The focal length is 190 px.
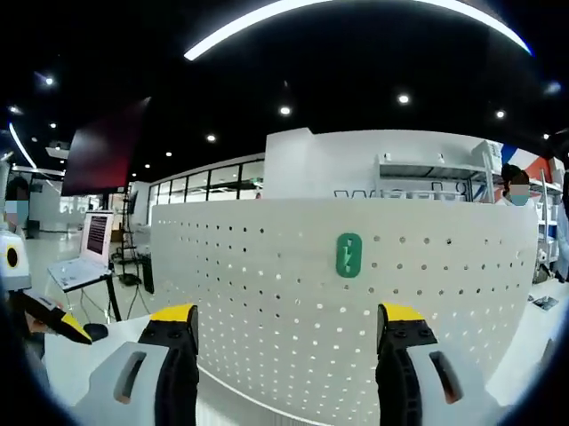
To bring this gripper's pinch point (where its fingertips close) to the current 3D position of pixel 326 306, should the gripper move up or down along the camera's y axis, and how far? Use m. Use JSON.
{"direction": "down", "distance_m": 0.038}

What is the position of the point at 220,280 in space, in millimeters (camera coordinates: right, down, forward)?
(-99, 89, 254)

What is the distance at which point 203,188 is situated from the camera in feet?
14.681

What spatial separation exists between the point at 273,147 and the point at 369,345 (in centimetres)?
297.5

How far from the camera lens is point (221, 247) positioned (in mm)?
253

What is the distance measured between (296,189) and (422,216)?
2539mm

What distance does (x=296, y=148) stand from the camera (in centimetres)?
268.3

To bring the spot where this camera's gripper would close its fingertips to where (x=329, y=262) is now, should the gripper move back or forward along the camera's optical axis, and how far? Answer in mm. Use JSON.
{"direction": "forward", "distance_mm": 57}

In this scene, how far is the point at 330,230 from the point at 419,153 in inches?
109.96

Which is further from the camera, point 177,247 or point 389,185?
point 389,185

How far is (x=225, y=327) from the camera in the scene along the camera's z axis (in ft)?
0.820

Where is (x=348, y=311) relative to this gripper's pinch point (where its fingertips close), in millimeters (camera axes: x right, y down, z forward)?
(53, 41, 44)

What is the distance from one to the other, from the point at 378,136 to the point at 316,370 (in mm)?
2890

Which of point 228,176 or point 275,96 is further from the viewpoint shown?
point 228,176

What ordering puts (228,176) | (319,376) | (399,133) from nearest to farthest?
(319,376) → (399,133) → (228,176)

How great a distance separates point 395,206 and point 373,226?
2.9cm

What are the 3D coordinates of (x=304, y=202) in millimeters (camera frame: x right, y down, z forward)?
(18, -18, 200)

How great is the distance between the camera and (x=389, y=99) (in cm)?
195.7

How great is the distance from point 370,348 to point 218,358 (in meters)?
0.272

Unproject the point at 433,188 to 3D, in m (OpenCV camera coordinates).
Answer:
(1.983, -0.424, 1.968)

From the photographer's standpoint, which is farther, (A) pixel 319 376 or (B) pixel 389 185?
(B) pixel 389 185

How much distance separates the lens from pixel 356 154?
2.458 meters

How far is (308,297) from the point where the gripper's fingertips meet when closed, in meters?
0.073

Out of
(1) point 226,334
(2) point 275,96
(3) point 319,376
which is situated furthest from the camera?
(2) point 275,96

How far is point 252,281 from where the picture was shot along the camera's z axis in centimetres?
22.7

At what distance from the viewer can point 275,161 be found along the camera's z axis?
2.798 meters

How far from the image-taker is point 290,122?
2.860 meters
